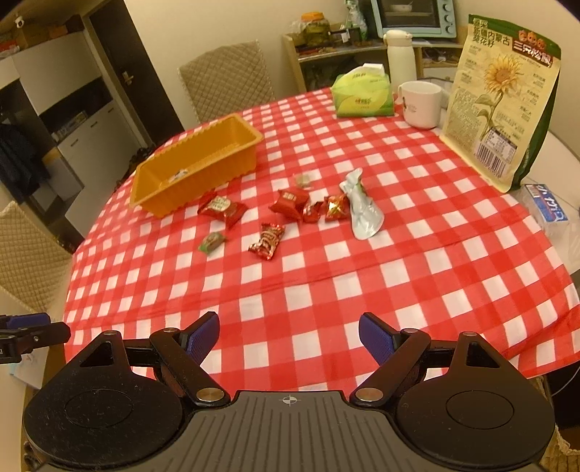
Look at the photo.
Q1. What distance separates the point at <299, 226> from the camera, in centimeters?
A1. 37 cm

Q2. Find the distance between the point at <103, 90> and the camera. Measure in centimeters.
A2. 218 cm

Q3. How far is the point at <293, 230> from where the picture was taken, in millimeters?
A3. 370 mm

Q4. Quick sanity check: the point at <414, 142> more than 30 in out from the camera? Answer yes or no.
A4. No

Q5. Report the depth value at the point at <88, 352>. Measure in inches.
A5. 3 in

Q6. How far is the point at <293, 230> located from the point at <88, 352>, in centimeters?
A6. 32 cm

